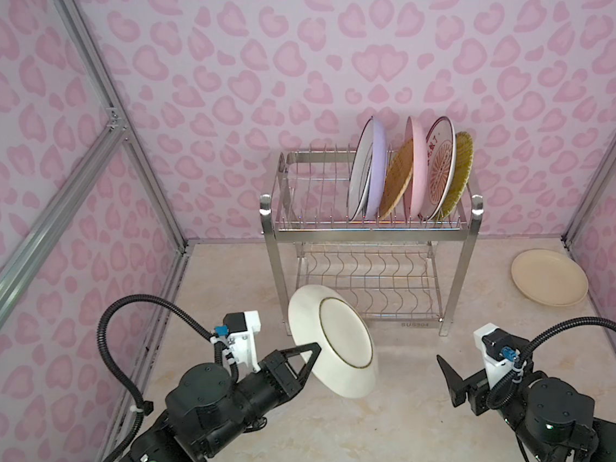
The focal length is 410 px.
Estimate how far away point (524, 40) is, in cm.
85.4
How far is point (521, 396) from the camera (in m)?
0.555
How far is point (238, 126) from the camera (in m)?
0.988
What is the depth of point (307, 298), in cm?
69.1
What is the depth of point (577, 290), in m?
1.086
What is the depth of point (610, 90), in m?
0.928
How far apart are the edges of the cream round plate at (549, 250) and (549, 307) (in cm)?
19.5
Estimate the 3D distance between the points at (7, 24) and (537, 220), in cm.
126.3
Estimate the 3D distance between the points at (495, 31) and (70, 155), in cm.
89.2
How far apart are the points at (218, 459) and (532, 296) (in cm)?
84.1
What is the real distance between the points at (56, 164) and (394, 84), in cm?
70.7
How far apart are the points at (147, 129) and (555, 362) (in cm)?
112.2
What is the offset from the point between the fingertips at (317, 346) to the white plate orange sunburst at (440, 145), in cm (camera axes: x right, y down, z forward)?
22.9, -37.1, 19.0
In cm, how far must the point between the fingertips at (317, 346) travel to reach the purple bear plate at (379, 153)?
34.0
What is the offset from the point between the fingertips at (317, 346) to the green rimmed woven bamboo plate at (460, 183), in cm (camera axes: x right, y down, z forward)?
24.6, -27.3, 9.4
